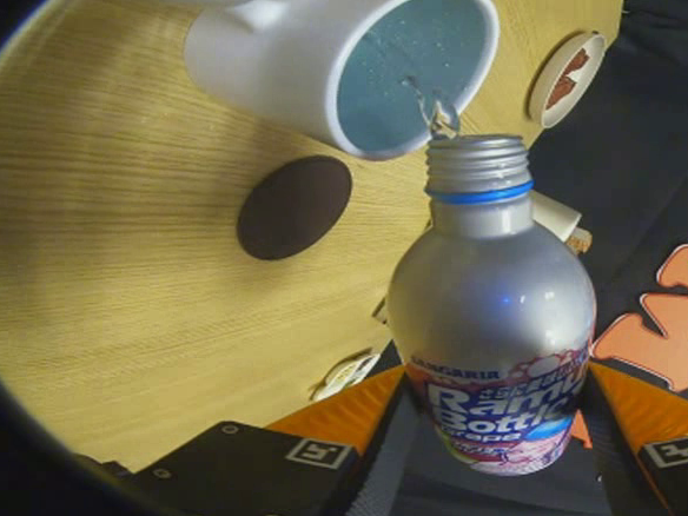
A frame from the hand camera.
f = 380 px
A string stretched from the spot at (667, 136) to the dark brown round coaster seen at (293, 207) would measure 29.7 inches.
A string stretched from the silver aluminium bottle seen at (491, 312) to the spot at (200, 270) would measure 8.8 inches.
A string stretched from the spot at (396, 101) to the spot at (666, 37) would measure 36.6 inches.
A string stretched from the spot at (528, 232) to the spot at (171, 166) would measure 7.5 inches.
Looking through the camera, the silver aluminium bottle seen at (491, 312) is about 3.5 inches away.
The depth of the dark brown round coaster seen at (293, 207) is 11.6 inches.
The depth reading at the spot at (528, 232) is 3.7 inches.
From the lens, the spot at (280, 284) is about 13.4 inches away.
